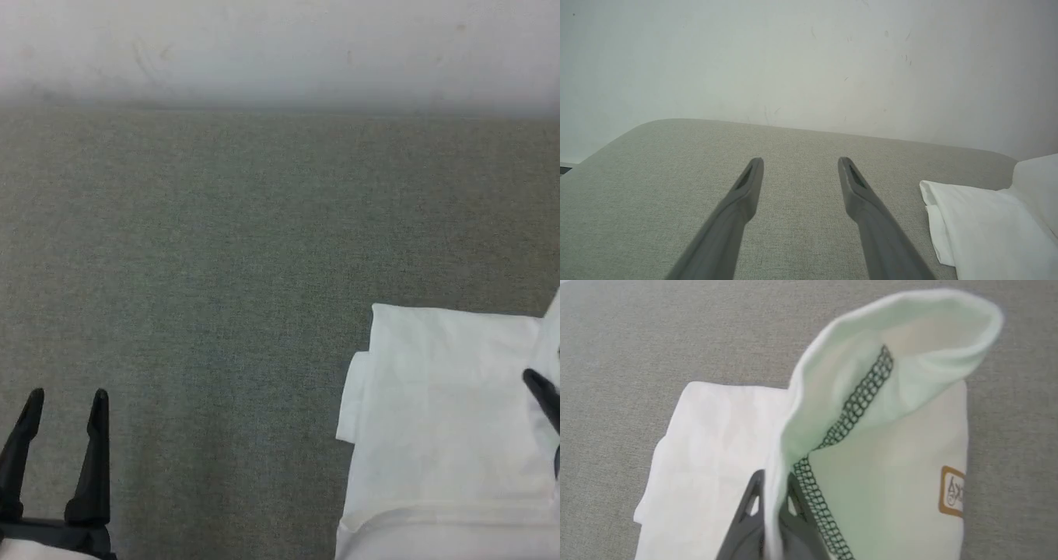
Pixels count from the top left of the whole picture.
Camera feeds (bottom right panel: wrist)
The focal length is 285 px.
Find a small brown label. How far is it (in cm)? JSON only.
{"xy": [953, 492], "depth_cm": 14.6}
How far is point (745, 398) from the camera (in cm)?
22.7
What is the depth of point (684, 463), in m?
0.22
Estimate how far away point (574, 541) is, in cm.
24.0
